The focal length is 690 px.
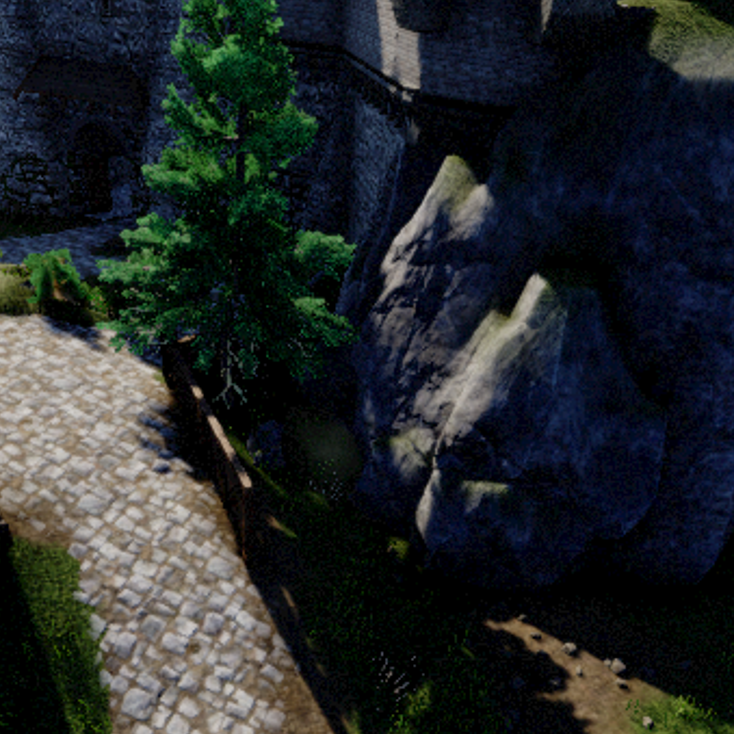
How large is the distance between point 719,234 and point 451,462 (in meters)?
6.86

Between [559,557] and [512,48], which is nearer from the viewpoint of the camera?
[559,557]

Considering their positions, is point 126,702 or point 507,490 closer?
point 126,702

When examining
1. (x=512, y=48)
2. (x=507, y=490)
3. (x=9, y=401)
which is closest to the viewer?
(x=507, y=490)

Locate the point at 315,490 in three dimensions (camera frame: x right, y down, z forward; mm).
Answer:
(-1282, 3054, 16625)

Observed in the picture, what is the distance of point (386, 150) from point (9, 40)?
18.0 metres

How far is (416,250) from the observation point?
16.3m

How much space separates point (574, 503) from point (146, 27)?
24.5 metres

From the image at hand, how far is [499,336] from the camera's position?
47.5 ft

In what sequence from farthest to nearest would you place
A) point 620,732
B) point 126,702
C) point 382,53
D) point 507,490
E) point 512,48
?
point 382,53 > point 512,48 > point 507,490 > point 620,732 > point 126,702

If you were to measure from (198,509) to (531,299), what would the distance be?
7.92 metres

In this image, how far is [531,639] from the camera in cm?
1320

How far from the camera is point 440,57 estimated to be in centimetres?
1675

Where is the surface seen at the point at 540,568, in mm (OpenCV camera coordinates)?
(3561, 4196, 14090)

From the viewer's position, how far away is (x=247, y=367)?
14133 millimetres

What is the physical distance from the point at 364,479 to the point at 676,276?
26.1ft

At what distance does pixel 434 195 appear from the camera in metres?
16.2

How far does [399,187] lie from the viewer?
18.5 metres

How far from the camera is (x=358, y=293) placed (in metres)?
19.9

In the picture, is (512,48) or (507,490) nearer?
(507,490)

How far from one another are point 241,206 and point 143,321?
413 cm

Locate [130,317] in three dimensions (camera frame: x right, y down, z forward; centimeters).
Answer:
(-547, -109, 1600)

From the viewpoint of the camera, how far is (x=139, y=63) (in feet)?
93.2
